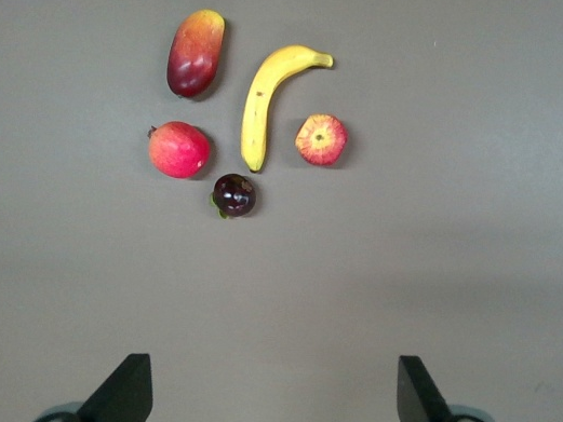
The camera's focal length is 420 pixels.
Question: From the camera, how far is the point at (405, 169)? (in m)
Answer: 0.596 m.

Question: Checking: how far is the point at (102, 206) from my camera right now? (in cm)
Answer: 64.9 cm.

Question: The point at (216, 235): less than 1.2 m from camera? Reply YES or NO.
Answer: YES.

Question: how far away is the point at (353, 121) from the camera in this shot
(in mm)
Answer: 599 mm.

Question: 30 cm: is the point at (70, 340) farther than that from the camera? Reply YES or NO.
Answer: YES.

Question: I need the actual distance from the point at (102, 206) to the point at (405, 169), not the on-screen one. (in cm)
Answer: 45.8 cm.

